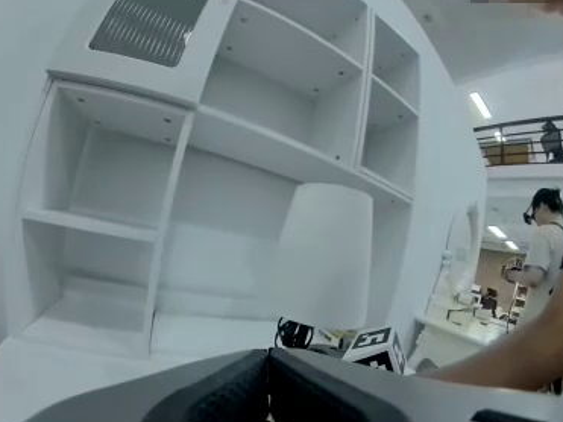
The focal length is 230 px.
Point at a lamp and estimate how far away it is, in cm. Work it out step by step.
Location: (325, 248)
Edge pixels: (316, 326), (329, 184)
Size in pixels = sqrt((329 - 316)^2 + (326 - 184)^2) = 143 px
True size: about 17.7 cm
Distance from the camera = focal length * true size / size in pixels = 230 * 17.7 / 143 = 28.5 cm
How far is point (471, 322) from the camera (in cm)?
127.2
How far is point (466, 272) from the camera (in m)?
1.59
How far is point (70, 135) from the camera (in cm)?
38.5
